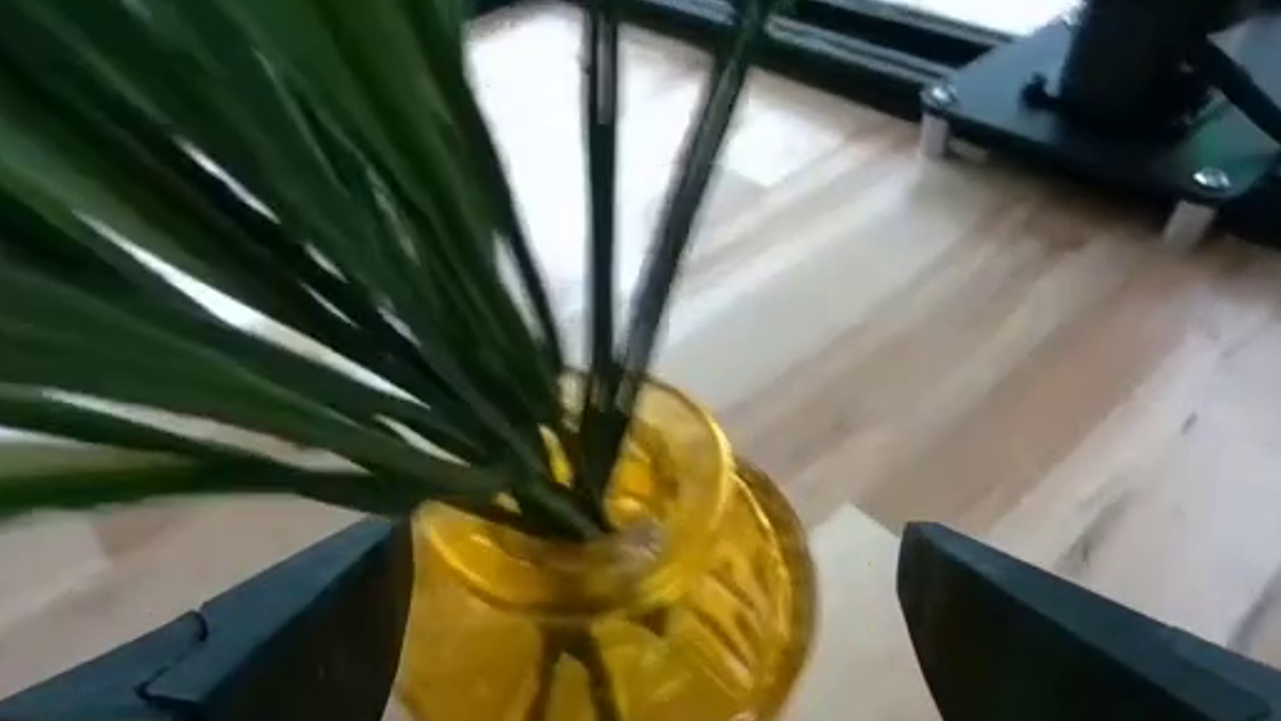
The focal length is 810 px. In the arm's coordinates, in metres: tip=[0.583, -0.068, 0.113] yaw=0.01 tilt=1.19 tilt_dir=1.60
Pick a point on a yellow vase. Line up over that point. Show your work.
Yellow vase: pixel (603, 657)
Where the gripper would land: (668, 611)
Error right in the picture ≈ -0.010 m
Error up in the picture ≈ -0.007 m
Picture right, in the arm's axes = (cos(yaw), sin(yaw)) = (cos(0.01), sin(0.01)) = (1.000, 0.010)
Picture up, in the arm's axes = (-sin(yaw), cos(yaw)) = (-0.010, 1.000)
Move = error right × picture right + error up × picture up = -0.010 × (1.000, 0.010) + (-0.007) × (-0.010, 1.000) = (-0.010, -0.007) m
Target = tip + move = (0.583, -0.068) + (-0.010, -0.007) = (0.573, -0.075) m
Distance to move = √((-0.010)² + (-0.007)²) = 0.012 m
Already lined up (within 0.02 m)? 0.012 < 0.02, so yes
